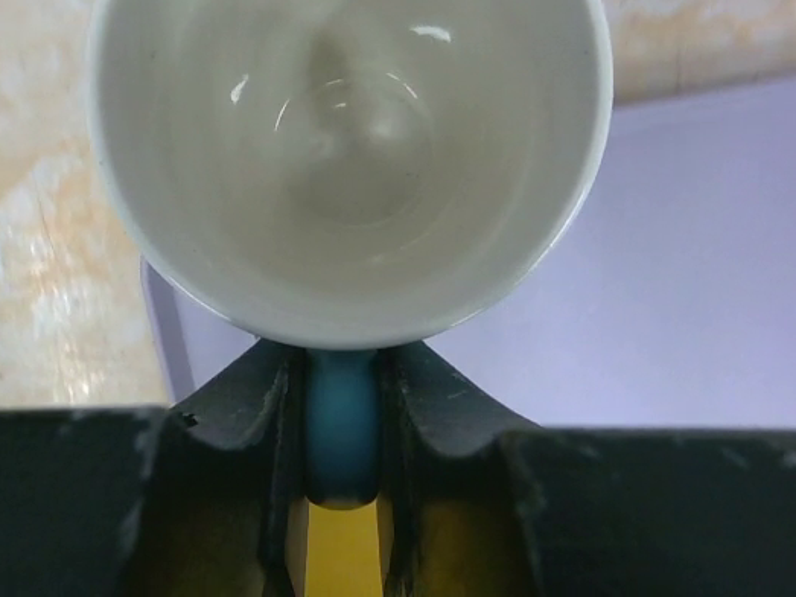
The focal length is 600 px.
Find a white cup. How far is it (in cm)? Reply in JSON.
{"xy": [349, 75], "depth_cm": 15.6}
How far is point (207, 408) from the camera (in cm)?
7.9
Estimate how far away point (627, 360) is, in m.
0.245
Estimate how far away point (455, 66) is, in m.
0.135
